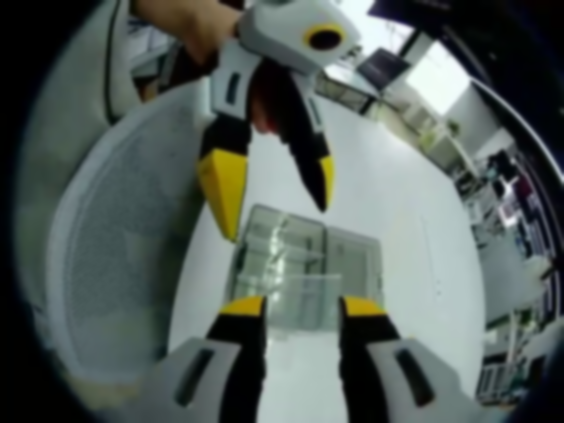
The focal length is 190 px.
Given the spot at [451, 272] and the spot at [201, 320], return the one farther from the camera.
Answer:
The spot at [451, 272]
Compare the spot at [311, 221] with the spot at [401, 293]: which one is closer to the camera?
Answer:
The spot at [311, 221]
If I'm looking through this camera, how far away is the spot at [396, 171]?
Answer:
About 57.2 cm
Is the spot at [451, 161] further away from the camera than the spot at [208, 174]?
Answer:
Yes
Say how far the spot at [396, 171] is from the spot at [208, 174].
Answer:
About 63.9 cm
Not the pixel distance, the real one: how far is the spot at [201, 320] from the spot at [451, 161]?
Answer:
About 452.0 cm
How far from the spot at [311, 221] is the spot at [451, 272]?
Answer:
About 56.2 cm
